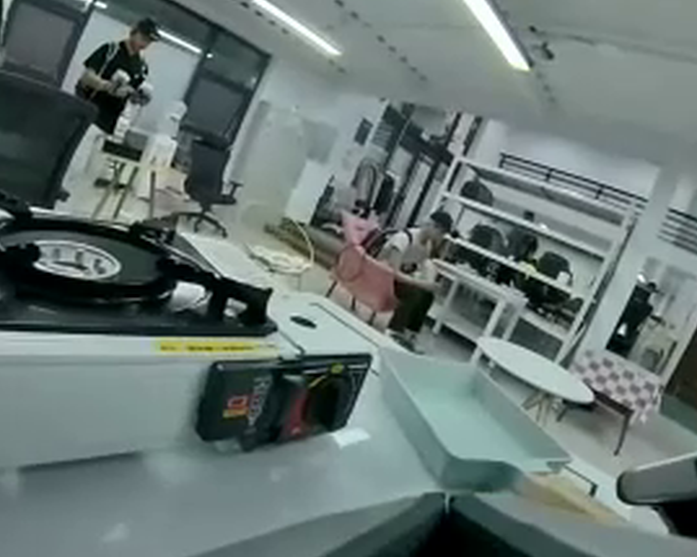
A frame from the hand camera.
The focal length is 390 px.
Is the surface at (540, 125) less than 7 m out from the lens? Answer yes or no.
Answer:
Yes
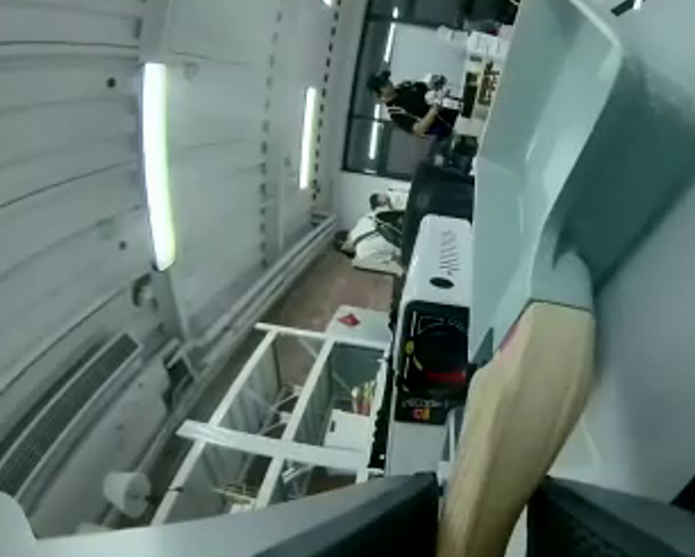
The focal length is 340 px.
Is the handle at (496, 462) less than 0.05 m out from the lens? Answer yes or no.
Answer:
No
